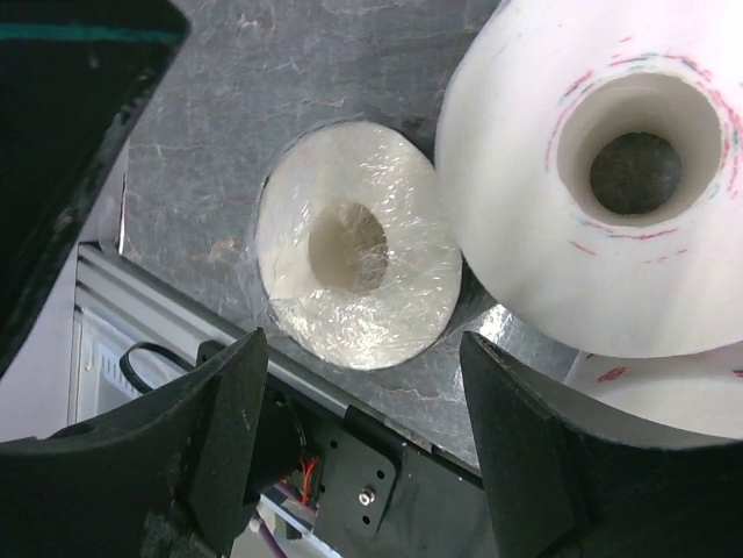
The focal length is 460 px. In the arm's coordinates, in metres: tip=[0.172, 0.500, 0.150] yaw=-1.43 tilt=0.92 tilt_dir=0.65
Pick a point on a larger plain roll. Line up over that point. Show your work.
Larger plain roll: at (604, 174)
Going straight down, the gripper lands at: (402, 328)
Offset right in the image ≈ 0.057 m
Offset up in the image ≈ 0.064 m
Image right, in the arm's axes = (cos(yaw), sin(yaw)) = (cos(-1.43), sin(-1.43)) = (0.140, -0.990)
Image up, in the arm's axes = (-sin(yaw), cos(yaw)) = (0.990, 0.140)
Move = offset right × image right + offset up × image up = 0.057 × (0.140, -0.990) + 0.064 × (0.990, 0.140) = (0.071, -0.047) m
New position = tip + move = (0.172, 0.500) + (0.071, -0.047) = (0.243, 0.453) m
Distance to move = √(0.071² + (-0.047)²) = 0.085 m
Lined up already (within 0.02 m)? 0.085 ≥ 0.02, so no
